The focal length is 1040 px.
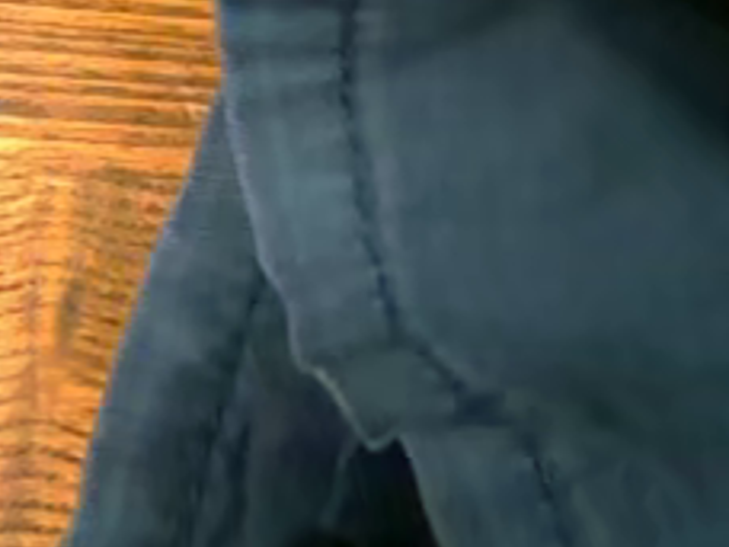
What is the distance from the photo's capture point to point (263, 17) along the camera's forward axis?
0.107 meters

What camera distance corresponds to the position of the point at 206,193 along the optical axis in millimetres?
105

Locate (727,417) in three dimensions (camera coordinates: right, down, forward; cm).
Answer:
(4.0, 1.6, 11.7)

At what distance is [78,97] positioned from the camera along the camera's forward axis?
10.4 centimetres

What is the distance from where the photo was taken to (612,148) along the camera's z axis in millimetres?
117

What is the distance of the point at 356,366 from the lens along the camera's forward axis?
105 mm

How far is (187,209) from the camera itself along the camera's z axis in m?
0.105

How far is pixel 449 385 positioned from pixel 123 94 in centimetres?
4.5

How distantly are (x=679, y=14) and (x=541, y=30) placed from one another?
19 millimetres

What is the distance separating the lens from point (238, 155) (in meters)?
0.105

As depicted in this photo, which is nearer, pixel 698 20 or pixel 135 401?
pixel 135 401

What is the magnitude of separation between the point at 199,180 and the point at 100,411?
0.025m

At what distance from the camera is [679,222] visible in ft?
0.390

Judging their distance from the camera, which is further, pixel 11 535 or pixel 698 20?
pixel 698 20

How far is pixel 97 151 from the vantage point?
0.104m

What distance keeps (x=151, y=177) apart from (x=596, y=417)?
53 mm

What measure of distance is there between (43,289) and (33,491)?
19 mm

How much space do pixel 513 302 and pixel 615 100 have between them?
2.8cm

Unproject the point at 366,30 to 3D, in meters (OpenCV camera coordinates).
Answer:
(0.000, -0.026, 0.109)

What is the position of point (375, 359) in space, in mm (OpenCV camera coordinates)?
(1, 9, 105)
